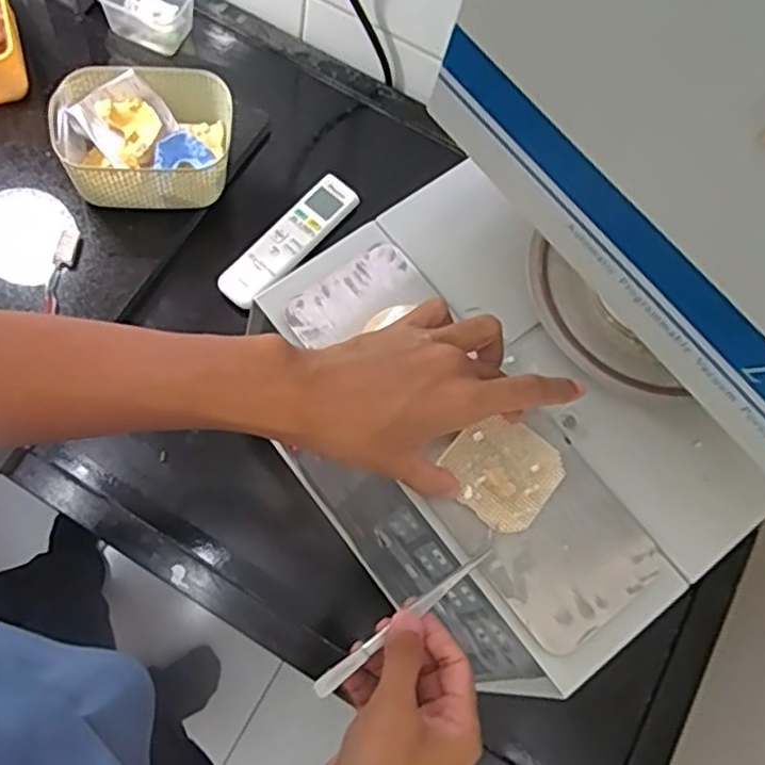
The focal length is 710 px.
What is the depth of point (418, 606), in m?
0.41
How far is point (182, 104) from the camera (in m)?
0.69
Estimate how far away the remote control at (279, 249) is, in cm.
75.5
